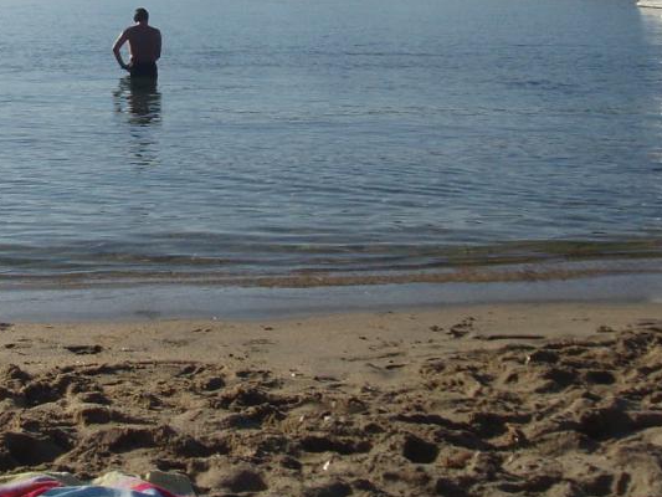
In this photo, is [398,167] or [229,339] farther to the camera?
[398,167]

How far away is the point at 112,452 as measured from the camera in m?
5.02

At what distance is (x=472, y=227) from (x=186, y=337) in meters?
4.62

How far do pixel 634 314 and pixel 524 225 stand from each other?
3.41 meters

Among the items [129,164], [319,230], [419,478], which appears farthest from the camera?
[129,164]

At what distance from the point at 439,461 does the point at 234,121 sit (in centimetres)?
1403

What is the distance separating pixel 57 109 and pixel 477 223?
32.9ft

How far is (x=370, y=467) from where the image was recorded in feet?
16.4

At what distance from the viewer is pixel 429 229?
1118 centimetres

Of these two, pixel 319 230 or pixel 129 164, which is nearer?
pixel 319 230

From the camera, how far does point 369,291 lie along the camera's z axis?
348 inches

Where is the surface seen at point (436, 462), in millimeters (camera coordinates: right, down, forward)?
(407, 839, 5075)

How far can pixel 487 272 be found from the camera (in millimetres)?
9648

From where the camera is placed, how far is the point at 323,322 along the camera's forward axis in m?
7.75

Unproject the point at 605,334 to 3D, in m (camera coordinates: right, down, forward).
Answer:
(1.53, 0.49, 7.44)

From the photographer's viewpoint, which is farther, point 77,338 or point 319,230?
point 319,230

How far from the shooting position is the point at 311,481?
189 inches

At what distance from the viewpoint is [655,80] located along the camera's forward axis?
1064 inches

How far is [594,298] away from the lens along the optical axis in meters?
8.77

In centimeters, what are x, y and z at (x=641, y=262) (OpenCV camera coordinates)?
(237, 11, 1021)

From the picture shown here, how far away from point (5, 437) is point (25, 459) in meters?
0.17

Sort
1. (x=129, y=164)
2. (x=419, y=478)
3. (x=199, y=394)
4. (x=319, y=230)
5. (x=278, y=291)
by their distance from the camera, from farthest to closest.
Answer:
(x=129, y=164) → (x=319, y=230) → (x=278, y=291) → (x=199, y=394) → (x=419, y=478)

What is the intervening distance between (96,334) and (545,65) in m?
24.7
